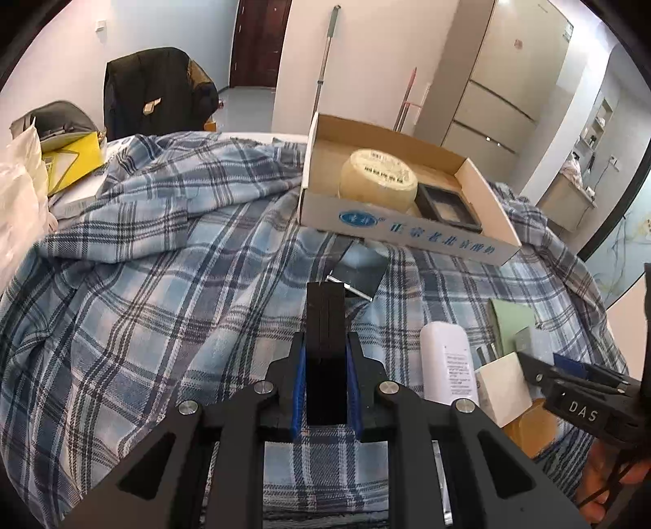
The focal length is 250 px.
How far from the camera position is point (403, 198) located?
0.195 meters

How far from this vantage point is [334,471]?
103 millimetres

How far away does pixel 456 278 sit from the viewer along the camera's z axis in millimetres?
211

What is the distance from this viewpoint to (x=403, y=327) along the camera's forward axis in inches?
6.71

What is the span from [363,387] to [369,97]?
5.424 feet

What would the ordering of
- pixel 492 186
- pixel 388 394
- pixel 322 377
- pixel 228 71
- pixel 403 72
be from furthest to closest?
1. pixel 228 71
2. pixel 403 72
3. pixel 492 186
4. pixel 322 377
5. pixel 388 394

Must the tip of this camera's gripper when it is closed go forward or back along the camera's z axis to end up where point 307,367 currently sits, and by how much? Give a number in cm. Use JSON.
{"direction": "back", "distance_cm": 2.8}

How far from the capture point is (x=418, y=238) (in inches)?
8.33

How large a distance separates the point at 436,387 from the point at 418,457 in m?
0.099

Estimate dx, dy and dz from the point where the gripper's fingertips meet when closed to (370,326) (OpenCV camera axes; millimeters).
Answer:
(30, 0, 34)

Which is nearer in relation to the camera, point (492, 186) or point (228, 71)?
point (492, 186)

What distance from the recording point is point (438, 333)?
0.505ft

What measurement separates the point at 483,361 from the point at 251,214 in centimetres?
23.4

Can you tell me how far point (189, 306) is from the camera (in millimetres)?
147

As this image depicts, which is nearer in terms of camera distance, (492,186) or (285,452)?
(285,452)

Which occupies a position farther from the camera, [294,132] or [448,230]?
[294,132]

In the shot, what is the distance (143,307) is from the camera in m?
0.134

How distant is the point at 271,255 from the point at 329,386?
0.344 feet

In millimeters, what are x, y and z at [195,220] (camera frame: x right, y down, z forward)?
(-113, -48, 194)

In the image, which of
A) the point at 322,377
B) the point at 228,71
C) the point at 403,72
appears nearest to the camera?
the point at 322,377

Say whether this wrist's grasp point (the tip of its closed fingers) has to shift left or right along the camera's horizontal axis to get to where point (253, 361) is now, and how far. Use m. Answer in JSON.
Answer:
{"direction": "left", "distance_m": 0.042}

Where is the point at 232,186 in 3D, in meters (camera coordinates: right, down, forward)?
(-0.088, -0.083, 0.214)

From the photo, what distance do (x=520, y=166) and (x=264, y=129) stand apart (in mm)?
2141

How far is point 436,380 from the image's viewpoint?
0.133 meters

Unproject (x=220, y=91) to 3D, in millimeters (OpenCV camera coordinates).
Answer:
(-1597, -2794, 2812)

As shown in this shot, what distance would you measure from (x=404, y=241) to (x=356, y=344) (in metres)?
0.137

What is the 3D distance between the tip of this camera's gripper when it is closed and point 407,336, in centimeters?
6.9
